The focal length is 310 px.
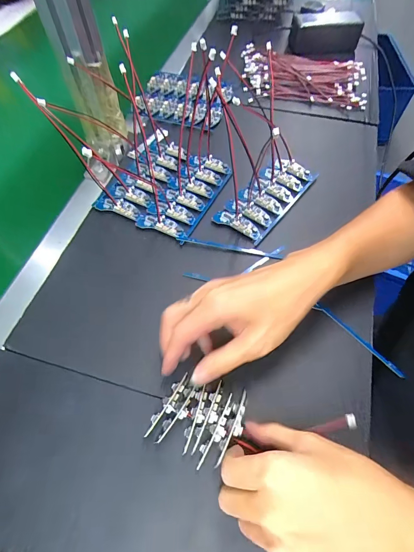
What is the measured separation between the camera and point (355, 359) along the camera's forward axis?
314mm

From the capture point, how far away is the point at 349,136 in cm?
51.7

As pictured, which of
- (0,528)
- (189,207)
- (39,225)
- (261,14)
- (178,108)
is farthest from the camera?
(39,225)

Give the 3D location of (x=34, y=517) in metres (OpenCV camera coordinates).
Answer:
(-0.140, 0.197, 0.255)

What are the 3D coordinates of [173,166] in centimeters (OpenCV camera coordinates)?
(-4.9, -16.0, 45.7)

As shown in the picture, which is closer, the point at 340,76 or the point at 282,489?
the point at 282,489

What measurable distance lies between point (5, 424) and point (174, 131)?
0.450m

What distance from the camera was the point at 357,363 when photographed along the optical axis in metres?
0.311

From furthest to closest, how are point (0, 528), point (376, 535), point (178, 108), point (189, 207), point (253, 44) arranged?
point (253, 44) > point (178, 108) > point (189, 207) > point (0, 528) > point (376, 535)

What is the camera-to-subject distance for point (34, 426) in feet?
0.957

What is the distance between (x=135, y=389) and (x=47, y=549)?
0.131m

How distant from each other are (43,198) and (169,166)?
570 mm

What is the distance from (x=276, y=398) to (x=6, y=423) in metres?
0.254

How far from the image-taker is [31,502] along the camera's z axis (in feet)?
0.855

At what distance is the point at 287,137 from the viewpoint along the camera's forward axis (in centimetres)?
49.7

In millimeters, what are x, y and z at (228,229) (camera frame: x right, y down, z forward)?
(28, -59, 399)

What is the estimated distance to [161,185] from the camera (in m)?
0.434

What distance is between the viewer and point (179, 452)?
27.8 centimetres

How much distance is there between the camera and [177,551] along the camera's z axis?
0.242m

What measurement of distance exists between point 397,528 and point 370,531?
0.015 m

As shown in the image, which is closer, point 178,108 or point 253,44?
point 178,108

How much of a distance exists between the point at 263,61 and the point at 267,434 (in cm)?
60.2
